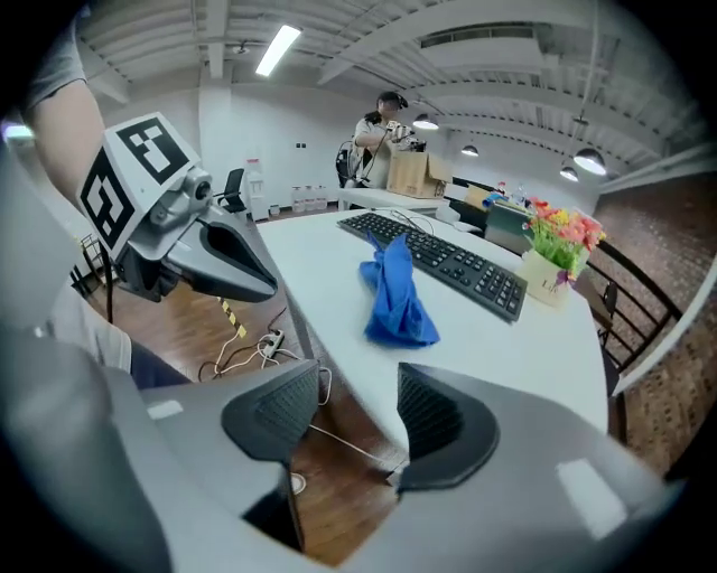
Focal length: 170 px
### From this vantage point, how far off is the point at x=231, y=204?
Looking through the camera, the point at x=231, y=204 is about 204.4 centimeters away.

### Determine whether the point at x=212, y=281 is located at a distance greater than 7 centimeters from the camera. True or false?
True

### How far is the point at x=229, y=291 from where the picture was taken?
Looking through the camera, the point at x=229, y=291 is about 12.5 centimeters away.

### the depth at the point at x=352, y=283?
The range from the camera to the point at x=352, y=283 is 24.8 centimeters.

